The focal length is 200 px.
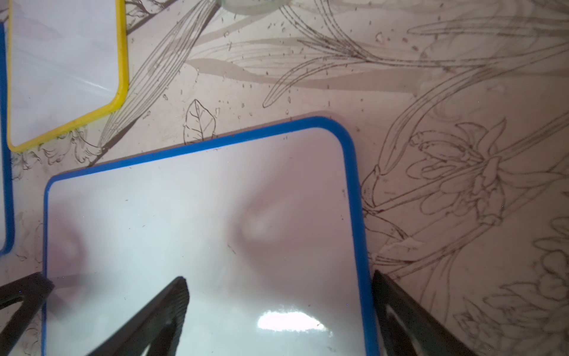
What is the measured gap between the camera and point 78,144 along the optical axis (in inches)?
7.75

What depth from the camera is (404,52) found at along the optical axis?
0.10 meters

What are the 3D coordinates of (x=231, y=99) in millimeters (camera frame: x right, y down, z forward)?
(-32, -47, 135)

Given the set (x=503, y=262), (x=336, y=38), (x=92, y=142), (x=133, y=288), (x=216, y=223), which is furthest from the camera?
(x=92, y=142)

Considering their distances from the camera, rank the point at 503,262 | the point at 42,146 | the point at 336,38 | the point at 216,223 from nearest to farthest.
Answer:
1. the point at 503,262
2. the point at 336,38
3. the point at 216,223
4. the point at 42,146

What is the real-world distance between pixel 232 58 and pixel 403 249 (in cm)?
14.6

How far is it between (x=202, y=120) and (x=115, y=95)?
0.337 feet

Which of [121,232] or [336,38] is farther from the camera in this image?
[121,232]

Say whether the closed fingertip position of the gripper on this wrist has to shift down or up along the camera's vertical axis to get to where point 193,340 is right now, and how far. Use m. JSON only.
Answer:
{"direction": "down", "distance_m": 0.054}

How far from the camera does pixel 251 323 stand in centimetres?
12.1

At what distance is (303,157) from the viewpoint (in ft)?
0.38

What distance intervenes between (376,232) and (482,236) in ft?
0.13

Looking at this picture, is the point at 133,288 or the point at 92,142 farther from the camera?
the point at 92,142

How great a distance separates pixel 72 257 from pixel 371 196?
267 mm

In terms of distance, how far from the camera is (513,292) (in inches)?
3.18

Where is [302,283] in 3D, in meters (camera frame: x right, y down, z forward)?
(0.013, 0.057, 0.111)

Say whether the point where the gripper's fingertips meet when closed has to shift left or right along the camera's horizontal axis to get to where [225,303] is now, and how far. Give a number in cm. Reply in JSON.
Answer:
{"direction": "left", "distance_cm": 3.5}

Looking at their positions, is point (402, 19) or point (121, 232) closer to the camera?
point (402, 19)

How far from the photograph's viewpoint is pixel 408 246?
94mm

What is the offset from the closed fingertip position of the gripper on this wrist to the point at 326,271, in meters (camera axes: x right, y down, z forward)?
(0.025, -0.002, 0.012)

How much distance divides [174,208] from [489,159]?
0.593 feet

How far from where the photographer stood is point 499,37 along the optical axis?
87 mm

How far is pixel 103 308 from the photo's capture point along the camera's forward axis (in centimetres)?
17.0

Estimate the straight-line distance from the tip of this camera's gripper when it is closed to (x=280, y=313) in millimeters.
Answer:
31

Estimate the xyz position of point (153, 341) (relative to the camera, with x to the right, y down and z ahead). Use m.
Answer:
(-0.045, 0.055, 0.071)

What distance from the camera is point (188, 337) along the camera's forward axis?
0.14m

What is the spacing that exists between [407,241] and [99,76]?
27.6 centimetres
